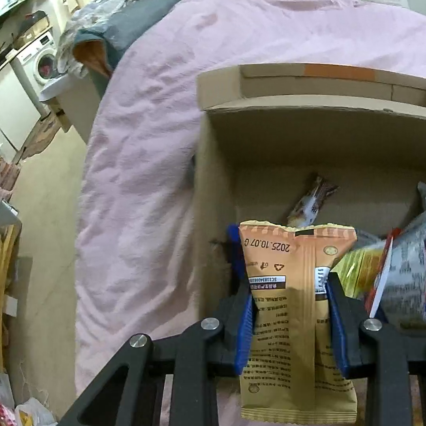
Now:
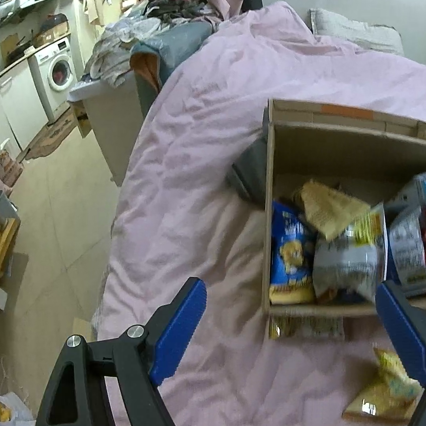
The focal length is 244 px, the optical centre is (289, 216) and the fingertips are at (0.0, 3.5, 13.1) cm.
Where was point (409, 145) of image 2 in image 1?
[423, 123]
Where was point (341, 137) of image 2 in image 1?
[324, 115]
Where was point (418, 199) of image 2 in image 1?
out of view
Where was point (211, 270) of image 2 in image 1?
[171, 299]
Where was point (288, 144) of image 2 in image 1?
[243, 133]
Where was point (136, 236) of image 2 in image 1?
[94, 259]
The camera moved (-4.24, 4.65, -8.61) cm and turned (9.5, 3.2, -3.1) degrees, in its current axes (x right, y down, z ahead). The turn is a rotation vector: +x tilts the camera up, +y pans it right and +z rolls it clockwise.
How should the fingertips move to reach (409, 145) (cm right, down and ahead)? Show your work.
In image 1: (423, 123)
Lens distortion: significant, but it mostly cancels in the depth
Without the rotation = (423, 123) rotated by (-9.5, -3.2, 3.1) degrees = (404, 175)
Parallax in y = 175 - 145 = 30 px
Pixels from centre = 175 - 216 = -41 px
Depth = (focal length × move down - pixels from centre × move ahead) / parallax = (244 × 4.65 - (-41) × (-8.61)) / 30 = (1134.6 - 353.01) / 30 = 781.59 / 30 = 26.1 cm
Right of the camera ≈ 14.5 cm
Down from the camera ≈ -8.7 cm
Offset = (right, down, depth) - fingertips = (14.5, -8.7, 26.1) - (0.0, 3.5, 13.1) = (14.5, -12.2, 13.0) cm
Between the fingers? no
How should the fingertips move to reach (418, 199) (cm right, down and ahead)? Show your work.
In image 1: out of view, so can't triangulate
Estimated depth ≈ 25.6 cm
Right of the camera ≈ 15.0 cm
Down from the camera ≈ -2.1 cm
Offset = (right, down, depth) - fingertips = (15.0, -2.1, 25.6) - (0.0, 3.5, 13.1) = (15.0, -5.6, 12.5) cm
Between the fingers? no
